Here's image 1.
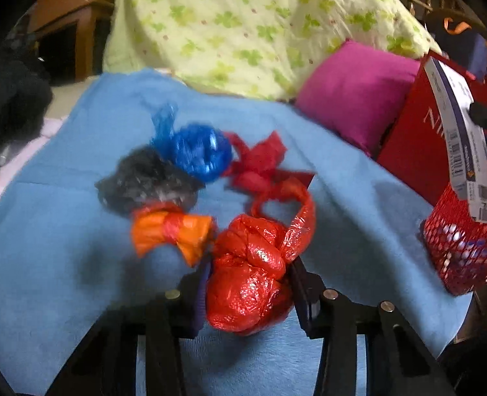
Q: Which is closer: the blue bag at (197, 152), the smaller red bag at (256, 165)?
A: The blue bag at (197, 152) and the smaller red bag at (256, 165) differ in depth, and the closer of them is the blue bag.
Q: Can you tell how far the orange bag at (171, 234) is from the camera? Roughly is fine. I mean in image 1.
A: The distance between the lens and the orange bag at (171, 234) is 15 cm.
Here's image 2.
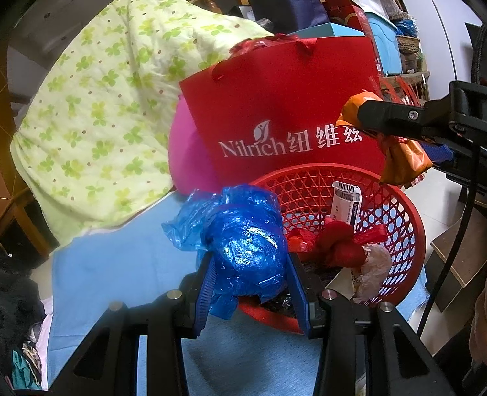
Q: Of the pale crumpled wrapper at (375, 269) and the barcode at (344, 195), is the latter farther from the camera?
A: yes
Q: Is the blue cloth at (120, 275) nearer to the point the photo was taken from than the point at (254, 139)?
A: no
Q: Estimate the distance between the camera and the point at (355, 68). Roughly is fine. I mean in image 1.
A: The distance between the lens and the point at (355, 68) is 41 cm.
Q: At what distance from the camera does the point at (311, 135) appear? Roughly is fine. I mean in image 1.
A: Seen from the camera, the point at (311, 135) lies at a depth of 42 cm.
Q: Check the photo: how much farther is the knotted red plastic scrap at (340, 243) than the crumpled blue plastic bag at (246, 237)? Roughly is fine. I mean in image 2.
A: The depth of the knotted red plastic scrap at (340, 243) exceeds that of the crumpled blue plastic bag at (246, 237) by 7 cm.
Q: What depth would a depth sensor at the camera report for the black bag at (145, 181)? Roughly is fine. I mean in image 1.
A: In camera coordinates, the black bag at (145, 181) has a depth of 16 cm.
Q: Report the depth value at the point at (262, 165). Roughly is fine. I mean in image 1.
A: Seen from the camera, the point at (262, 165) lies at a depth of 23 cm.
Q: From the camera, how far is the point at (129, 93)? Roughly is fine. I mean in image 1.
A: The range from the camera to the point at (129, 93) is 42 cm.
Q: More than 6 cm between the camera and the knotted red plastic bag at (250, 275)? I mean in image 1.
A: yes
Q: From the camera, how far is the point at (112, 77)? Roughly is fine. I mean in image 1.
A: Relative to the camera, the point at (112, 77) sits at a depth of 41 cm.
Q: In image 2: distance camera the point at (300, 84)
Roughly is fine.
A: The distance from the camera to the point at (300, 84) comes out to 24 cm.
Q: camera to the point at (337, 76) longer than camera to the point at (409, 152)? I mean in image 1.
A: yes
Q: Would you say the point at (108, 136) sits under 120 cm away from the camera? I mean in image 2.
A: yes
